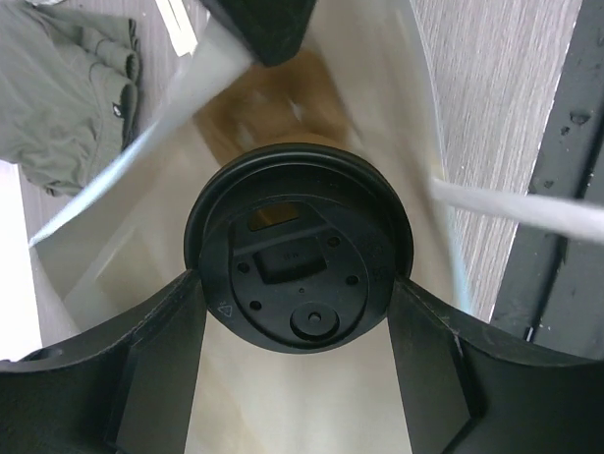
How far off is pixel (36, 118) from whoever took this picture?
Roughly 52 centimetres from the viewpoint.
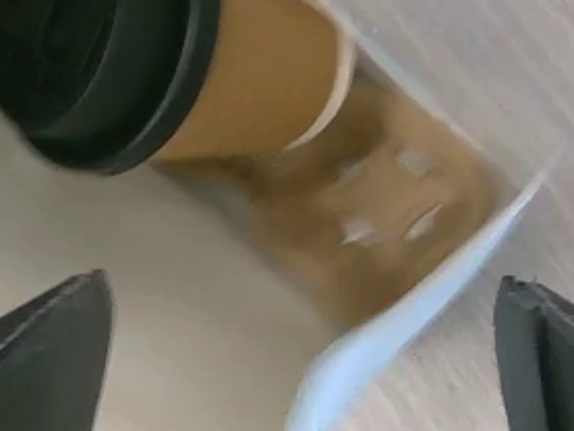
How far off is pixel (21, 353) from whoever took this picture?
Roughly 11 centimetres from the viewpoint.
